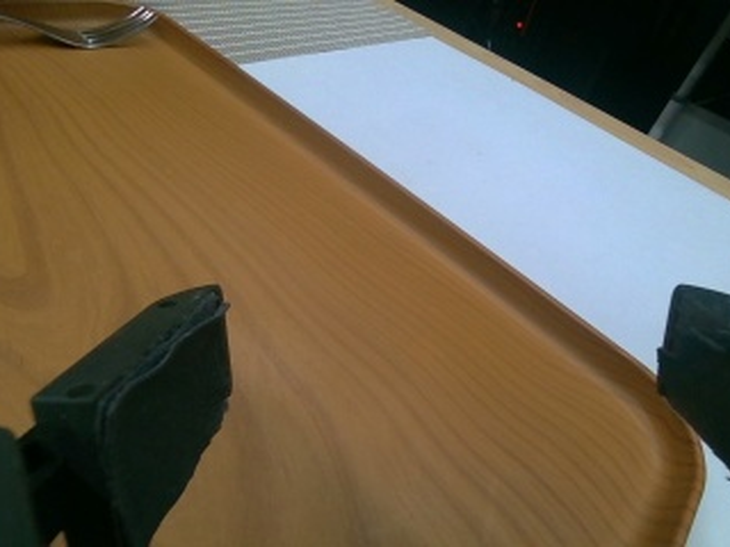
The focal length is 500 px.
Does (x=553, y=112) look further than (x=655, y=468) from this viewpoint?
Yes

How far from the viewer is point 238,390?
14.8 cm

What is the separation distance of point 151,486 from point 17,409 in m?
0.09

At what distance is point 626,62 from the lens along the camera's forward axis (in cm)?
145.5

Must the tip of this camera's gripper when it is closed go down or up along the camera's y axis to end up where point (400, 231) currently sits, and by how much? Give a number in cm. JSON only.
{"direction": "up", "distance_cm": 2.5}

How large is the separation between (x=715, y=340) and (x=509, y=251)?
0.520 ft

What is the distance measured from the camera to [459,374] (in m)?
0.17

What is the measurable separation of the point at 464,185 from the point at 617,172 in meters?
0.13

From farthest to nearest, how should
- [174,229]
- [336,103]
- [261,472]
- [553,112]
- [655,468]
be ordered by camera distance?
[553,112], [336,103], [174,229], [655,468], [261,472]

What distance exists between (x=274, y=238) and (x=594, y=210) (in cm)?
18.4

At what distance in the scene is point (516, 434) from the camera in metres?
0.15

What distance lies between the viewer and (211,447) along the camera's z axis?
0.13 metres

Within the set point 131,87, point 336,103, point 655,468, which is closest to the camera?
point 655,468

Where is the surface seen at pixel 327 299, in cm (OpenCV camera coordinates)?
(-1.3, 0.9, 18.1)

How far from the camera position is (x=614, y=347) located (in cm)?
17.5

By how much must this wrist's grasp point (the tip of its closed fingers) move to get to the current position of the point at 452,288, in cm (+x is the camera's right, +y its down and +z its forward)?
(1.8, 0.0, 8.8)

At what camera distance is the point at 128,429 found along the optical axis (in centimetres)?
6.3

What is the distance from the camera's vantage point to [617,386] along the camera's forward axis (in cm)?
17.3

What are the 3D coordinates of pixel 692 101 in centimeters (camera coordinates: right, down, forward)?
(97.4, -51.3, 139.5)

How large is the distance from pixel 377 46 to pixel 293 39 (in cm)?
6.7

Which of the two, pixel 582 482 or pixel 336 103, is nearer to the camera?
pixel 582 482

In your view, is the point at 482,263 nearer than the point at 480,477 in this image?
No

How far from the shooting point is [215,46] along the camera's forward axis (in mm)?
323

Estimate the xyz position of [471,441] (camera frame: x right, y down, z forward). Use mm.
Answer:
(33, 51, 150)

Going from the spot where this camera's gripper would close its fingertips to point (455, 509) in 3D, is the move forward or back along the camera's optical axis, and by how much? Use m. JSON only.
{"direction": "forward", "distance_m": 0.022}

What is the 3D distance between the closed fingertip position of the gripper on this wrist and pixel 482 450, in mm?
63

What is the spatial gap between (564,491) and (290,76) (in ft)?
0.91
